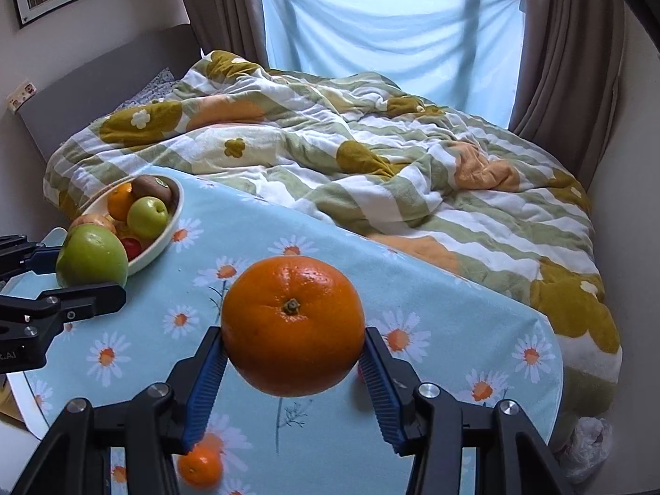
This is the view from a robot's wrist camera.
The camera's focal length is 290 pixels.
> Imagine walking toward the camera from a point far beyond both objects along its line of sight. Which would you reach second, the large orange at pixel <294, 325> or the small red fruit at pixel <131, 244>?
(A) the small red fruit (B) the large orange
(B)
> A scanner reads this picture one horizontal line at a time, beginning with the top line. Which of the large orange at pixel <294, 325> or the small red fruit at pixel <131, 244> does it reach first?
(A) the small red fruit (B) the large orange
(A)
> To nest the apple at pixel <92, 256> onto the large orange at pixel <294, 325>, which horizontal direction must the apple move as the camera sees it: left or right?
(A) left (B) right
(B)
> Would 'it's to the left of the large orange at pixel <294, 325>' be a correct hint for locating the apple in this photo?
(A) no (B) yes
(B)
> Someone ordered these by distance from the lens, farthest first: the apple, then the small red fruit at pixel <131, 244>. Is that wrong or correct?
(A) wrong (B) correct
(A)
> If the image is read out row by row starting from the top, is the small red fruit at pixel <131, 244> reached after the large orange at pixel <294, 325>?
(A) no (B) yes
(A)
